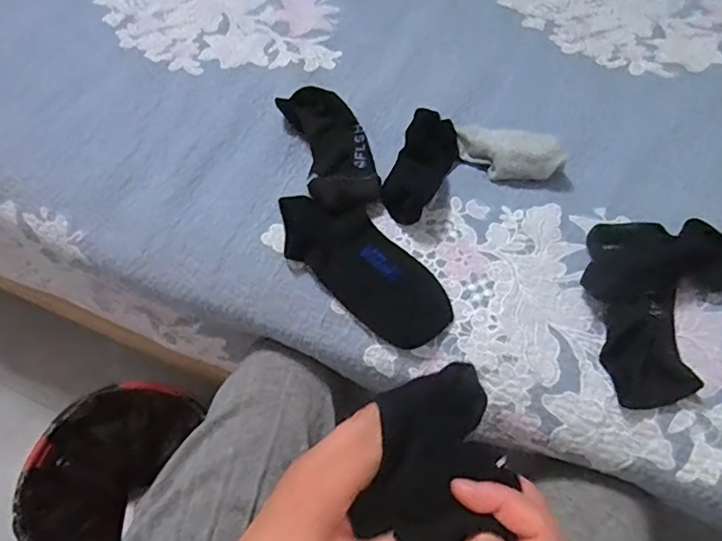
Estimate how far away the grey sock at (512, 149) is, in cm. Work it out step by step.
Edge pixels: (457, 146), (567, 158)
Actual size ≈ 11.9 cm
Apparent size = √((567 − 457)² + (158 − 146)²) = 111 px
Focal length ≈ 550 px
Depth = focal length × actual size / apparent size = 550 × 11.9 / 111 = 59.0 cm
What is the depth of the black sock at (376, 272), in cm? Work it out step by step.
Edge pixels: (281, 197), (439, 334)
Actual size ≈ 19.9 cm
Apparent size = √((439 − 281)² + (334 − 197)²) = 209 px
Depth = focal length × actual size / apparent size = 550 × 19.9 / 209 = 52.4 cm
